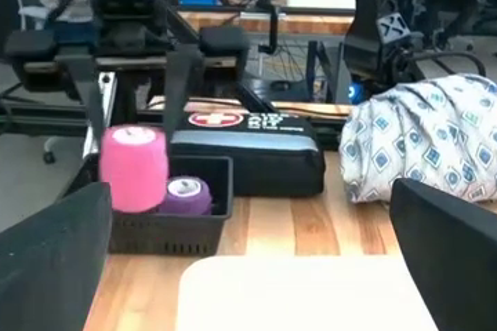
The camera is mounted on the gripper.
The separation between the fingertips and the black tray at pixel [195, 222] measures 280 mm.
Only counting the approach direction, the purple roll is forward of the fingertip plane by 261 mm.
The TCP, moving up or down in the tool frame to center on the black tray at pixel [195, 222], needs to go 152 mm down.
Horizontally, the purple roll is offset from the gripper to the left.
